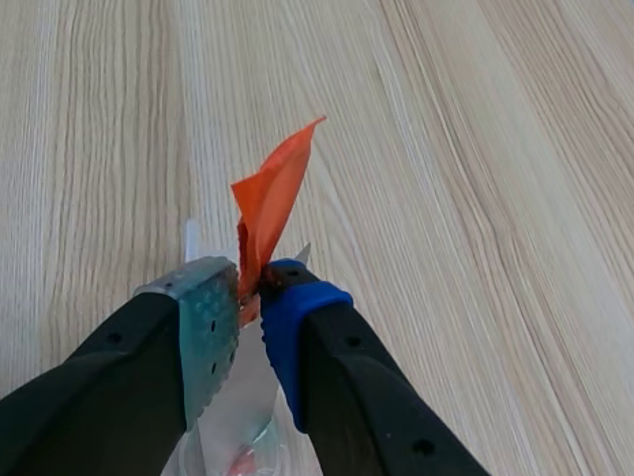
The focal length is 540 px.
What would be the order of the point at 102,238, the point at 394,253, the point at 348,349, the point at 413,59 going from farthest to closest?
the point at 413,59
the point at 394,253
the point at 102,238
the point at 348,349

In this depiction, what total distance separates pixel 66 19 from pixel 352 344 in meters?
0.383

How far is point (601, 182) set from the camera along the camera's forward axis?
368mm

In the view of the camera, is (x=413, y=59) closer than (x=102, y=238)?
No

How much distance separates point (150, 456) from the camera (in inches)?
3.43

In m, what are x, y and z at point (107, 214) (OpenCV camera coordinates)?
(-0.120, -0.013, 0.302)

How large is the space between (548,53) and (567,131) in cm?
8.0

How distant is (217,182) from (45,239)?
0.335 ft

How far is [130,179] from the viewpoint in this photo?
317 mm

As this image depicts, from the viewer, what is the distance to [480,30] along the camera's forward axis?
1.423 ft

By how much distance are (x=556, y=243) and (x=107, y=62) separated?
318mm

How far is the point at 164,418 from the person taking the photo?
9.2 centimetres

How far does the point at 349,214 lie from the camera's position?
1.069 feet

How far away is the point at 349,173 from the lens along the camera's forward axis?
342 mm

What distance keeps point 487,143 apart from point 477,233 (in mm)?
76

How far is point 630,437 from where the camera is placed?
27.8 cm

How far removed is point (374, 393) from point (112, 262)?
24.6cm

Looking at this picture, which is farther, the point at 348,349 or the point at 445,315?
the point at 445,315

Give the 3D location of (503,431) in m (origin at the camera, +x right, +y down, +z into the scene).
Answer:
(0.096, 0.099, 0.270)

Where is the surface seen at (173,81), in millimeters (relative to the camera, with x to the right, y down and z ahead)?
(-96, -105, 362)

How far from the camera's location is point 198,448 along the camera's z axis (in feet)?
0.793

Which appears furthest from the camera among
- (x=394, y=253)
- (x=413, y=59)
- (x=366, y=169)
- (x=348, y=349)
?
(x=413, y=59)

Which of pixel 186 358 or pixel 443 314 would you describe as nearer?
pixel 186 358
